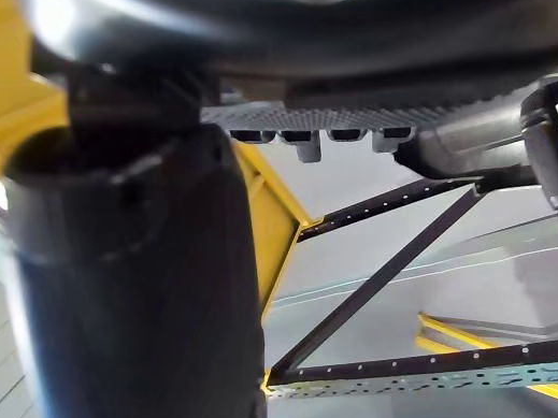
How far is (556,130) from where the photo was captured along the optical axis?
8.08 inches

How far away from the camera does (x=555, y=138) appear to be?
20.5 cm

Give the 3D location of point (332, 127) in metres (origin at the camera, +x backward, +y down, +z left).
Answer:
(-0.081, -0.020, -0.014)

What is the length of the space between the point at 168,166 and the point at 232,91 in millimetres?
19

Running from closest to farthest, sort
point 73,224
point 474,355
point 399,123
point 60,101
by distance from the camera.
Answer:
point 73,224
point 399,123
point 60,101
point 474,355

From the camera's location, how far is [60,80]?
0.185ft

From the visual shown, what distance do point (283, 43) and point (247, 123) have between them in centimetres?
2.6

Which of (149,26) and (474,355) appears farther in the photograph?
(474,355)

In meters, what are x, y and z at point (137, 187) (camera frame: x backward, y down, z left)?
(-0.051, -0.003, 0.022)

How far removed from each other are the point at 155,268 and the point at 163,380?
19 mm

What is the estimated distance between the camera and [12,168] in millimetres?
48

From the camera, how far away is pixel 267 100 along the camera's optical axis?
0.06m

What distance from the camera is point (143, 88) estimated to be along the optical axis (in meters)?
0.06

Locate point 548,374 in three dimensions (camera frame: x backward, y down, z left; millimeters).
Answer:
(-369, 197, -321)

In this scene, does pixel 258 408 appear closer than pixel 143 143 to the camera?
No

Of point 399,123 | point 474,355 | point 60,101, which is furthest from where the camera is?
point 474,355

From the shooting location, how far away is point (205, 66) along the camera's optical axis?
57 millimetres

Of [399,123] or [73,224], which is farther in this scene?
[399,123]

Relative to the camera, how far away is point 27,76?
252mm

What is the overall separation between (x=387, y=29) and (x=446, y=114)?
1.02 inches

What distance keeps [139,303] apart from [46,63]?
0.04m

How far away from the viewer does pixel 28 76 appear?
0.828 feet
